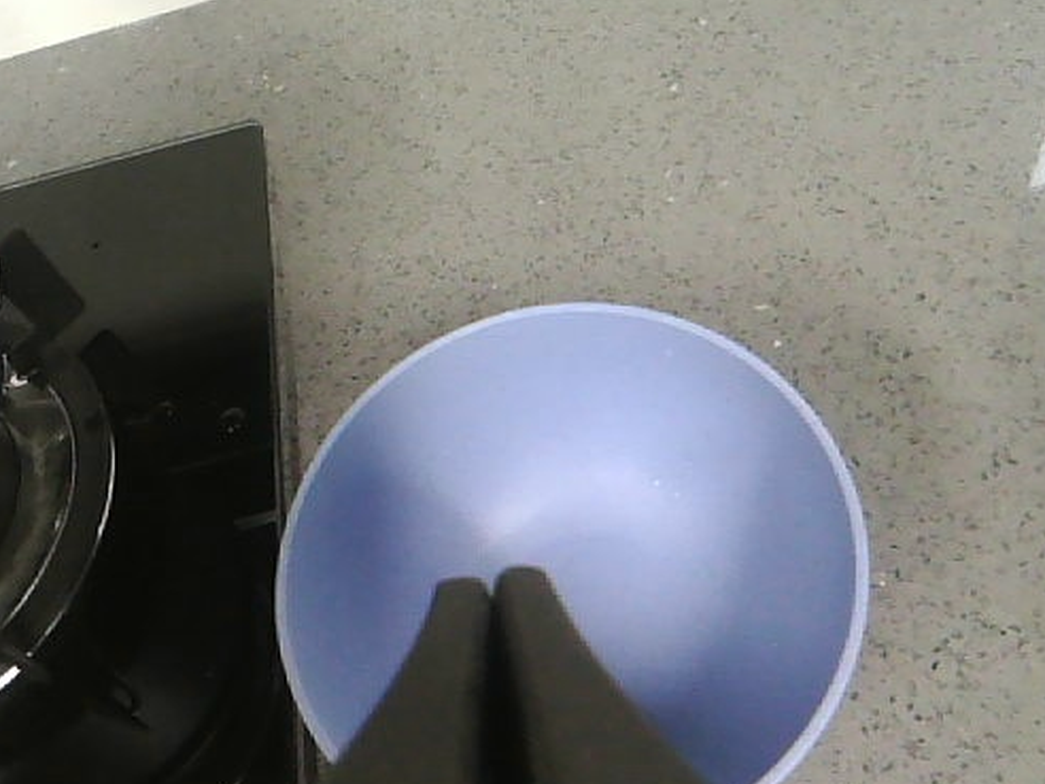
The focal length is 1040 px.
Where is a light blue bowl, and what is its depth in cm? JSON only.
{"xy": [612, 449], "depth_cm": 33.5}
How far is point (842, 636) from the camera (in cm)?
24.2
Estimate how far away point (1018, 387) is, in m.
0.343
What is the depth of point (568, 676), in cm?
8.9
